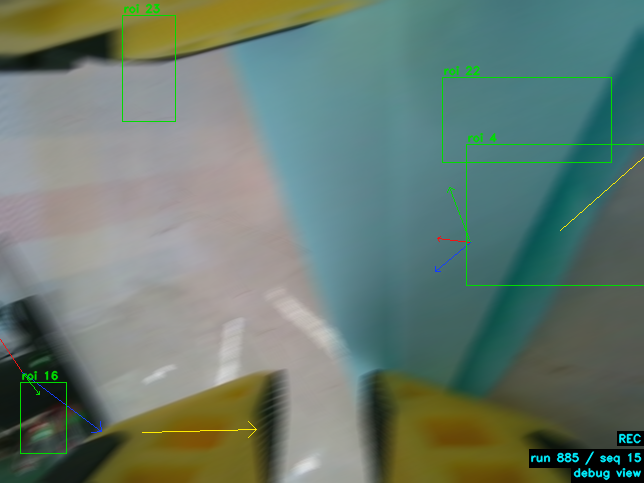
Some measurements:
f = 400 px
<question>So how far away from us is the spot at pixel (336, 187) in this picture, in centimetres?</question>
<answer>9.3 cm</answer>
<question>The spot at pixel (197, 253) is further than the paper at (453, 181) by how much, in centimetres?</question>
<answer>7.4 cm</answer>
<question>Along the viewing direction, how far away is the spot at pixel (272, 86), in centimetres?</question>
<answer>9.9 cm</answer>
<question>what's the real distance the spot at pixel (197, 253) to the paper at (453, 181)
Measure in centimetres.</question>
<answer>10.3 cm</answer>
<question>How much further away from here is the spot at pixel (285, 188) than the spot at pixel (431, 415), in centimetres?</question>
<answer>3.7 cm</answer>
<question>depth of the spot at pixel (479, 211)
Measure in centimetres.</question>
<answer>7.1 cm</answer>
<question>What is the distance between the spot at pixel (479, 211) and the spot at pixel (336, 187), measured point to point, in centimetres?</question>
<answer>3.4 cm</answer>
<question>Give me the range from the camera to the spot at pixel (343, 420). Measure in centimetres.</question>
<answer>11.3 cm</answer>
